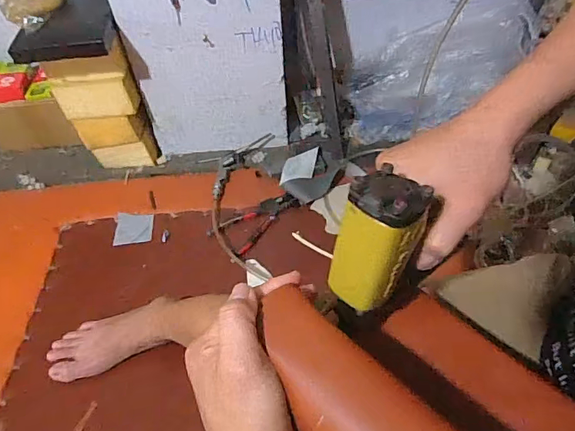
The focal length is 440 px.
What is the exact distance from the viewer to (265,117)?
1043mm

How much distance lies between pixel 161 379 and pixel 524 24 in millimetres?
1050

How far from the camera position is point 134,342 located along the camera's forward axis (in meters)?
0.739

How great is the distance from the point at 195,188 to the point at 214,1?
0.402 m

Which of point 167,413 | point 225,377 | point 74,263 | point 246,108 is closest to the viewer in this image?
point 225,377

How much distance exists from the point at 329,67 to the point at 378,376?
3.201ft

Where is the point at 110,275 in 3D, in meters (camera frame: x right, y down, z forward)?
(-0.347, 0.117, 0.876)

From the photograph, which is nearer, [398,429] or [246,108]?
[398,429]

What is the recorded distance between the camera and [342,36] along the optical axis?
108.4 centimetres

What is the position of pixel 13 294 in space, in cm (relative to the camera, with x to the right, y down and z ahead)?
(-53.6, 15.5, 88.3)

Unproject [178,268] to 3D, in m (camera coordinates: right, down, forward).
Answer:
(-0.217, 0.105, 0.885)

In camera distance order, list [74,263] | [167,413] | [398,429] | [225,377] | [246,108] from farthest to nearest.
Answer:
[246,108] > [74,263] > [167,413] > [225,377] > [398,429]

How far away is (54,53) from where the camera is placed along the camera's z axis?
2.640 feet

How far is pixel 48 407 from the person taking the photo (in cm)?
70.5

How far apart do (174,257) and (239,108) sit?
37.7 centimetres

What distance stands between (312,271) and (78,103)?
0.596 m

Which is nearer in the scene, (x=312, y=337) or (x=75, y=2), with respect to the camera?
(x=312, y=337)

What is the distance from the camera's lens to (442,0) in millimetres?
1038

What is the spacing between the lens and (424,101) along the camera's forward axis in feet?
3.436

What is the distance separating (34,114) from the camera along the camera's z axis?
3.436ft

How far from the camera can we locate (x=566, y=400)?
31.4 cm

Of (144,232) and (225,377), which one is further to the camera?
(144,232)

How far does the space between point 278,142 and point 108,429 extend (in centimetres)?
69.3
